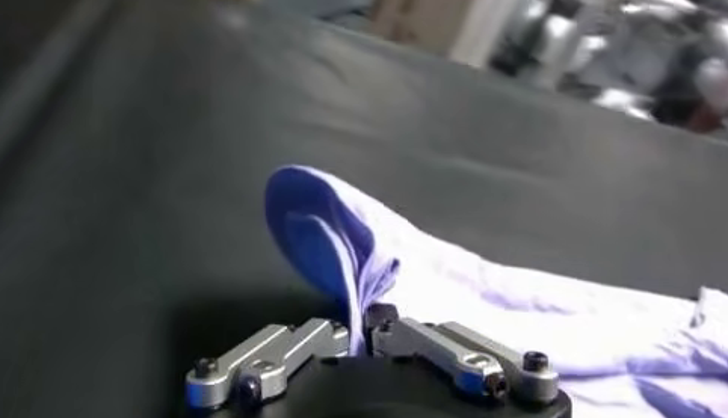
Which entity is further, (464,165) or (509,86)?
(509,86)

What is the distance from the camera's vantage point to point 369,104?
1.625 feet

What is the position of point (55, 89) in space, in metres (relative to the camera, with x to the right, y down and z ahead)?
(-0.235, -0.091, 0.360)

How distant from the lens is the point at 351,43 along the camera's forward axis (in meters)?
0.57

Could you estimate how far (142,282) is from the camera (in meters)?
0.28

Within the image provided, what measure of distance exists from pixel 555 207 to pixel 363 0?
260.8 centimetres

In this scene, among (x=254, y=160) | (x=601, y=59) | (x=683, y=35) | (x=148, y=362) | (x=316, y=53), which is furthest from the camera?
(x=601, y=59)

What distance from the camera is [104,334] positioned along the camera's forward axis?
25.4 cm

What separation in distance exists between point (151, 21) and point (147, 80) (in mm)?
99

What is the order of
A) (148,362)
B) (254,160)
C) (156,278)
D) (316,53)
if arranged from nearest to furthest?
1. (148,362)
2. (156,278)
3. (254,160)
4. (316,53)

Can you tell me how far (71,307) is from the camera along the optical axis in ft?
0.84

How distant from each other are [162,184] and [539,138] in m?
0.42

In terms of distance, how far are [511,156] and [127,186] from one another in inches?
14.54

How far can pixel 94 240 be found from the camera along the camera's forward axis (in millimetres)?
288

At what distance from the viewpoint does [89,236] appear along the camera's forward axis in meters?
0.29

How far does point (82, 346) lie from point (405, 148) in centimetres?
31.2

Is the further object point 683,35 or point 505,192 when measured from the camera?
point 683,35

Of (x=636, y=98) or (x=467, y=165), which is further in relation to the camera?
(x=636, y=98)

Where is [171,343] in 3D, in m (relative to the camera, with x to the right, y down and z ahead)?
(-0.104, 0.072, 0.263)

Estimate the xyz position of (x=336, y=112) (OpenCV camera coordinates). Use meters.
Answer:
(-0.027, -0.091, 0.466)

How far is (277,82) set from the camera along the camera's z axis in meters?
0.47

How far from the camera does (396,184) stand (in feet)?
1.39

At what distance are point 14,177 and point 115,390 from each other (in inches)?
6.19
